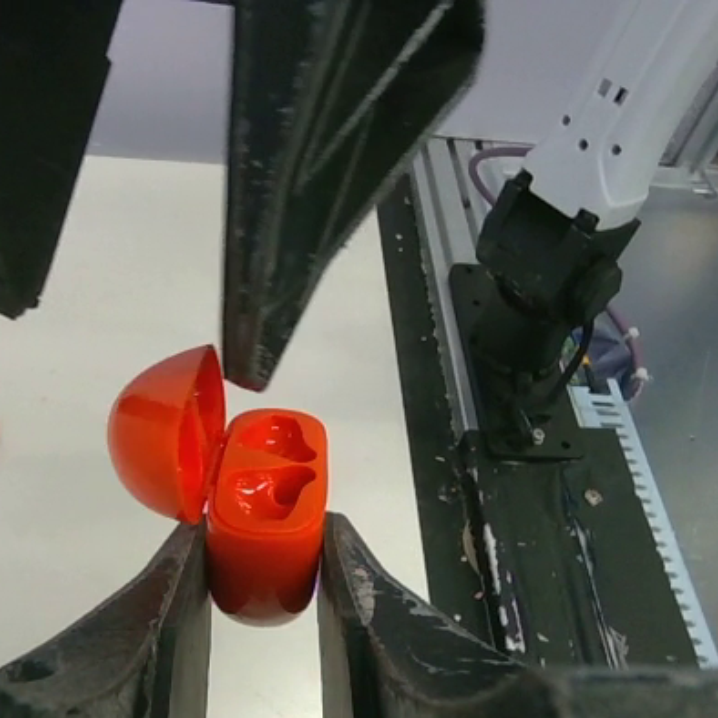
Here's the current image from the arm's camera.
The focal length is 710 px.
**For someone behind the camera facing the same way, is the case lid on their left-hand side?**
yes

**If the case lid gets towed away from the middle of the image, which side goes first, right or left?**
left

